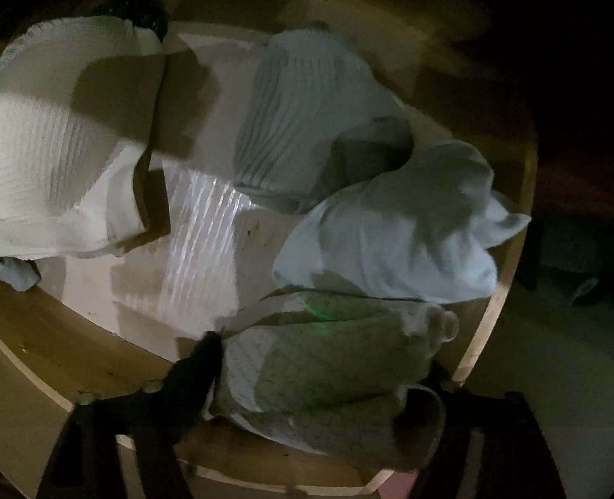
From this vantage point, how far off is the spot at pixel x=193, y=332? 0.135 metres
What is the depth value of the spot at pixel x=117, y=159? 0.113 metres
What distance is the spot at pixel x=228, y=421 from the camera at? 0.123 metres
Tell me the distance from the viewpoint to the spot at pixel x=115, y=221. 0.118 metres
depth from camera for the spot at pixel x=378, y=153 0.132 metres
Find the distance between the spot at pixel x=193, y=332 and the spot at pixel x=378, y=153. 0.149 metres
